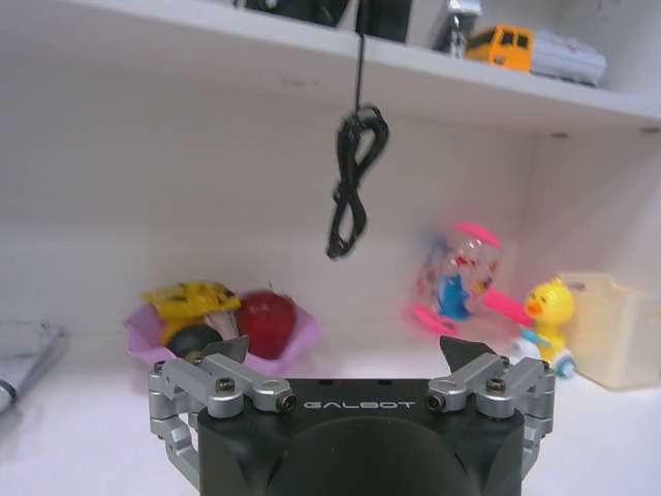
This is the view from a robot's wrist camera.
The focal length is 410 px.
the spot at <617, 299> → the spot at <70, 474> length (cm) ... 58
depth to the spot at <100, 221> (cm) ... 50
farther-by the spot at <115, 88> vs the spot at <70, 474> (cm) ... 18
distance from the spot at <325, 28> to the spot at <191, 221> (cm) ... 32
